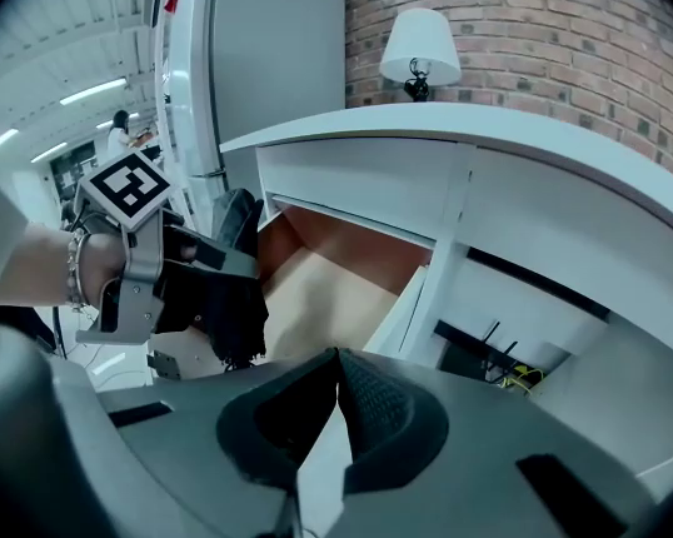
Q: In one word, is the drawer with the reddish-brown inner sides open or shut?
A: Open
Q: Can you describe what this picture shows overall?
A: A gripper with dark fingertips points toward a white piece of furniture with a curved top, set against a brick wall. On the left, a person's arm wearing a bracelet reaches in with a metal device that carries a black and white square marker, next to something black. The rest of the room stretches away behind the arm, with bright ceiling lights and another person in the distance.
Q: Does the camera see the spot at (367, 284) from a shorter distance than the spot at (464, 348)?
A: Yes.
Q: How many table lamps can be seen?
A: There is one table lamp.
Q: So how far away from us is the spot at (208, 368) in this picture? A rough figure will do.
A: 0.22 m.
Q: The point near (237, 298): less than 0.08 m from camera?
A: No.
